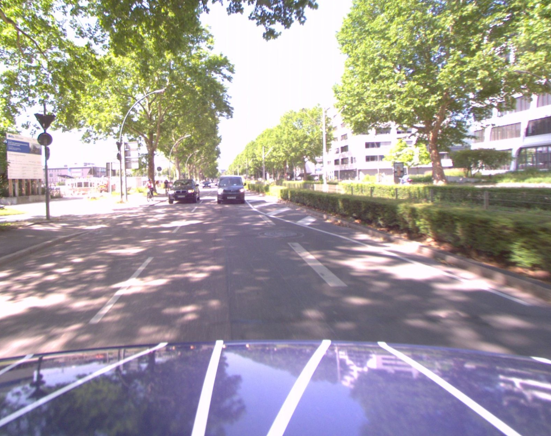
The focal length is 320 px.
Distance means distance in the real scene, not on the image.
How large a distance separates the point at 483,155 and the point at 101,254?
40870mm

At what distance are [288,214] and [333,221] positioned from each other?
301cm

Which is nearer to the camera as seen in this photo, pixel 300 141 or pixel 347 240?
pixel 347 240

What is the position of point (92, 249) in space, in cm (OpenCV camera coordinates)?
(-483, 85, 773)

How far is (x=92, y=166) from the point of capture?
24.5 metres

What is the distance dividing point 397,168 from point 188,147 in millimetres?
36431

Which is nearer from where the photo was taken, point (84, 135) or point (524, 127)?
point (84, 135)

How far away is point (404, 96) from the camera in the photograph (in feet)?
97.9

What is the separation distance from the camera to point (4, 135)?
25.1m

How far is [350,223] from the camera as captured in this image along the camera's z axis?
10911 millimetres

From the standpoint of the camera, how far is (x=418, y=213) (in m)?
7.66

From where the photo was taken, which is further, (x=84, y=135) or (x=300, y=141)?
(x=300, y=141)

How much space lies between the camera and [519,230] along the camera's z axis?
544 cm

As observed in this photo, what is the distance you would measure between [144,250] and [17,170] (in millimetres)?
28590

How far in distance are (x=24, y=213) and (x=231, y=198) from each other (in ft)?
39.0

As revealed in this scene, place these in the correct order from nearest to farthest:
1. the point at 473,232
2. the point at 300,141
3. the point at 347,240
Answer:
the point at 473,232, the point at 347,240, the point at 300,141

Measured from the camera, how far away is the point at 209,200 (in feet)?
77.8

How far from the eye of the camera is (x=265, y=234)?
30.8 ft

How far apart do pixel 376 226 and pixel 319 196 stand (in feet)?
15.5

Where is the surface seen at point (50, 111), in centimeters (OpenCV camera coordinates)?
(-1320, -615, 1603)

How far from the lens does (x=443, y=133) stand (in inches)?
1471

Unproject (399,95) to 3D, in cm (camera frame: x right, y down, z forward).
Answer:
(1057, -1088, 2920)

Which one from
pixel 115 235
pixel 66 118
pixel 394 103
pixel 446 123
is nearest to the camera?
pixel 115 235
